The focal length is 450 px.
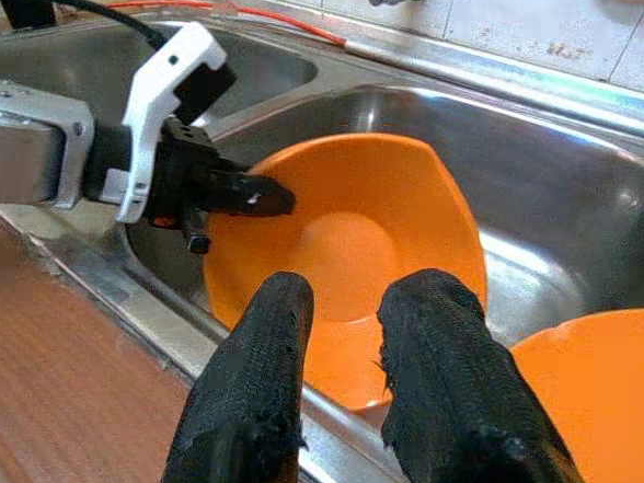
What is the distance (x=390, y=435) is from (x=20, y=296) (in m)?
0.205

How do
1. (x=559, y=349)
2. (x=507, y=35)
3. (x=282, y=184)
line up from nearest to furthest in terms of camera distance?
(x=559, y=349) < (x=282, y=184) < (x=507, y=35)

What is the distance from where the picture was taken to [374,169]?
0.328 meters

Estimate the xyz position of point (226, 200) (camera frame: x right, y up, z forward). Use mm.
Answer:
(-61, 26, 279)

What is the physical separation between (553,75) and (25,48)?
1.998 feet

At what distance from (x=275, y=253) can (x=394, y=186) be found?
0.340ft

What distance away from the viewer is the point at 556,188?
17.14 inches

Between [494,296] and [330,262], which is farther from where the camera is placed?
[494,296]

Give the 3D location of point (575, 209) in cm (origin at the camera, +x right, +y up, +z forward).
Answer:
(24.4, 3.1, 43.0)

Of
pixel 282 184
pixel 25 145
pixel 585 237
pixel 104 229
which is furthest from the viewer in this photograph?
pixel 585 237

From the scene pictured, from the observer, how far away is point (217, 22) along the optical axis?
62.7cm

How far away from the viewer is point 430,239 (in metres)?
0.335

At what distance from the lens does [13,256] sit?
9.12 inches

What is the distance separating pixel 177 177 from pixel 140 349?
108 mm

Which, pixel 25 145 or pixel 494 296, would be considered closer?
pixel 25 145

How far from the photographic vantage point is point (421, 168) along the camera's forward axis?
1.050 ft

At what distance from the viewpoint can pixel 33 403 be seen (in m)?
0.169

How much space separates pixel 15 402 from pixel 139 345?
0.049 metres

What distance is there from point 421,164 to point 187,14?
0.512 m

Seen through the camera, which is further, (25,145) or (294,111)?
(294,111)

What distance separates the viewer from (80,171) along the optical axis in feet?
0.769

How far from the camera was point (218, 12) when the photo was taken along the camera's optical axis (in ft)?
2.095

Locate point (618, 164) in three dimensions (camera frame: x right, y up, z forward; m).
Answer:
(0.260, 0.067, 0.392)
